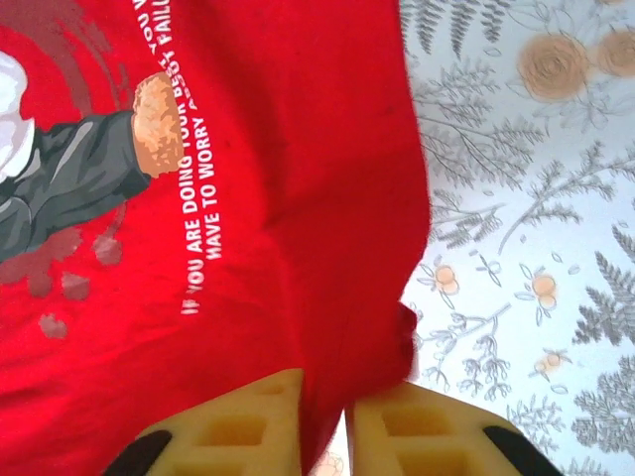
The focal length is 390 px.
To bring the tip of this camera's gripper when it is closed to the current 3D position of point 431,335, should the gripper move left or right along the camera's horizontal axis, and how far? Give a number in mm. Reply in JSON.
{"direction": "right", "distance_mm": 63}

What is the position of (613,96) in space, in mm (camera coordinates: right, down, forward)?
(171, -82, 224)

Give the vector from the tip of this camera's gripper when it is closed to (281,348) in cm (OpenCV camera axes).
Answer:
(-2.3, 2.7, 12.5)

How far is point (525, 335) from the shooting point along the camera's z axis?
0.733 feet

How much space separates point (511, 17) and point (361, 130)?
11.4 centimetres

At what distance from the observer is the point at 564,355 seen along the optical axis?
22.2cm

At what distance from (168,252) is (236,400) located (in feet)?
0.568

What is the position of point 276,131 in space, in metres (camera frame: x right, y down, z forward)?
(-0.025, -0.061, 0.223)

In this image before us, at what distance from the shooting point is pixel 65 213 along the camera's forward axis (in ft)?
0.776

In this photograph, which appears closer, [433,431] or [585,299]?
[433,431]

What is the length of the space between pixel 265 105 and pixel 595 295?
0.723ft

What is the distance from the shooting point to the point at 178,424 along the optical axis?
0.213 feet

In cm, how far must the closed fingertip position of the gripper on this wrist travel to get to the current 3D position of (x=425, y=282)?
14.7

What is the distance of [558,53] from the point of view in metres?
0.226

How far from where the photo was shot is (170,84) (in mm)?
233

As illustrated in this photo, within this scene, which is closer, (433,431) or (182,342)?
(433,431)

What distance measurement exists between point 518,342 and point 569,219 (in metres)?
0.077

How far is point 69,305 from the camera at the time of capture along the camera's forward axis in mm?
233

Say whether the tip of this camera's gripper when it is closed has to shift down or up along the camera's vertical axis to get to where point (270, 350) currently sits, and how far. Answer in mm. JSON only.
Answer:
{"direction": "down", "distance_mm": 28}

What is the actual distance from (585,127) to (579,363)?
0.451 feet

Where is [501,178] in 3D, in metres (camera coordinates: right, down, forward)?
(0.106, -0.034, 0.226)

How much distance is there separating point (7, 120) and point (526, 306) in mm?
335

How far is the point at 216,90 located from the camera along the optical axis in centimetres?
22.5

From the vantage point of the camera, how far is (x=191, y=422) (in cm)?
6.6

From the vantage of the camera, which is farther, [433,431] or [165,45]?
[165,45]
